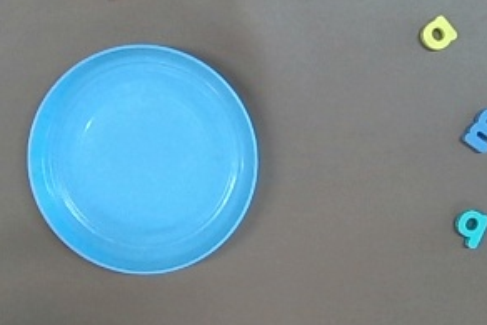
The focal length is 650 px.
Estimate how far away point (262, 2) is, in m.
0.557
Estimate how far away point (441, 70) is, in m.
0.557
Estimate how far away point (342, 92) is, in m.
0.563
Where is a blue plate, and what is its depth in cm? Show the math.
Pixel: (140, 144)
Edge pixels: (143, 45), (143, 274)
Size in pixels = 274 − 45 = 229 px
True size ≈ 19.8 cm
Depth = focal length × true size ÷ size in pixels = 650 × 19.8 ÷ 229 = 56.2 cm
